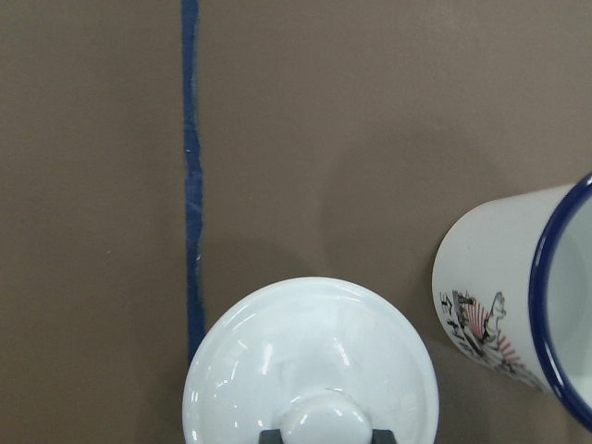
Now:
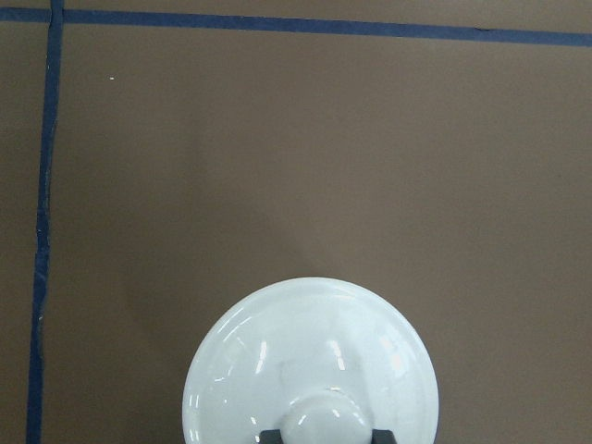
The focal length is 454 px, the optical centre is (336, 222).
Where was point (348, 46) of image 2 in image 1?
out of view
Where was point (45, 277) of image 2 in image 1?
[200, 207]
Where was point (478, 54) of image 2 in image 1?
out of view
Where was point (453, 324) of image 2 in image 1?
out of view
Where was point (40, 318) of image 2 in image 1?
[197, 258]
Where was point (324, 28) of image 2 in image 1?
out of view
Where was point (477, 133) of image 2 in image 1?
out of view
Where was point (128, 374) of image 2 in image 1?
hidden
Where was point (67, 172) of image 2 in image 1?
[217, 77]
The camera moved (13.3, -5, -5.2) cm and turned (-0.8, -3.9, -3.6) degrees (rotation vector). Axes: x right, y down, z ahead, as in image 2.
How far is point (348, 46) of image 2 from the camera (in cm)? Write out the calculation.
Match in image 1: out of view, so can't triangulate
Depth ≈ 30.4 cm
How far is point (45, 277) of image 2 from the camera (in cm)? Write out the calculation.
Match in image 1: (200, 207)
Lens distortion: small
Without the rotation = (200, 207) rotated by (0.8, 3.9, 3.6) degrees = (234, 194)
Parallax in x = 234 - 45 = 189 px
Pixels from centre = 234 - 336 = -102 px
Depth = (focal length × move right - pixels from centre × move ahead) / parallax = (454 × 13.3 - (-102) × (-5.2)) / 189 = (6038.2 - 530.4) / 189 = 5507.8 / 189 = 29.1 cm
